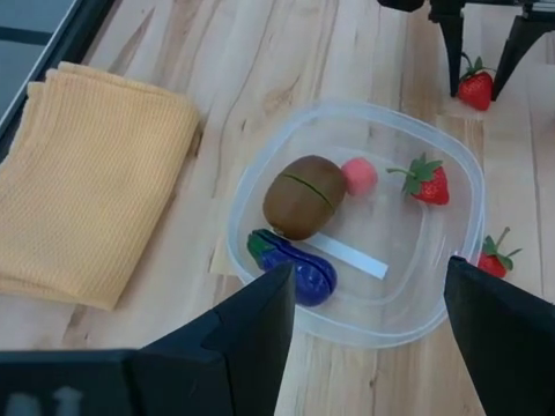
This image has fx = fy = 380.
Q: Select the object farther from the gripper's fingertips: the red strawberry seen at <476, 82> or the brown kiwi seen at <304, 194>.
A: red strawberry
Q: Locate the red strawberry seen at <476, 82> first; is the purple eggplant seen at <272, 250> on its left or right side in the image?
A: left
Q: Which side of the frame must the tupperware seen at <384, 310> be shifted toward so it is in line with the gripper?
A: left
Q: Determine whether the red strawberry seen at <476, 82> is down or up from the tupperware seen at <384, 310> in the image.
A: up
